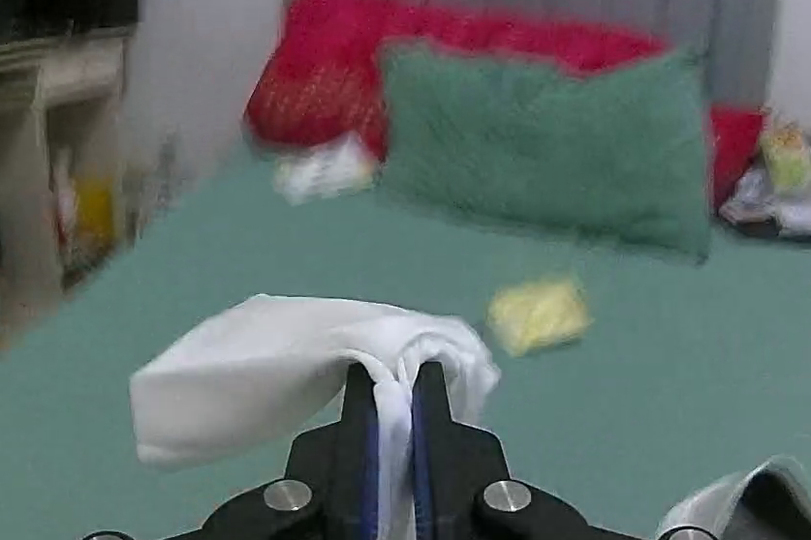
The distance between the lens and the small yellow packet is 0.69 m.
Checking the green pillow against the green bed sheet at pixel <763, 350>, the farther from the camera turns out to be the green pillow.
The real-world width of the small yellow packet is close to 0.12 m.
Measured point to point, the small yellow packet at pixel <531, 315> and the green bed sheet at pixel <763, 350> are 0.32 m apart.
